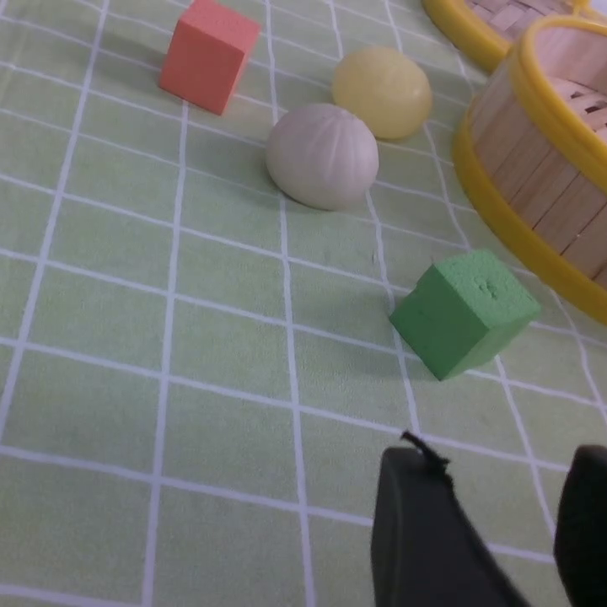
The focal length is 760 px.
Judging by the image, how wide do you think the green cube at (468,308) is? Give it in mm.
about 48 millimeters

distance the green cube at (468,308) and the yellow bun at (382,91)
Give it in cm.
about 15.5 centimeters

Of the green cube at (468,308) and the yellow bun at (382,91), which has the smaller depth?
the green cube

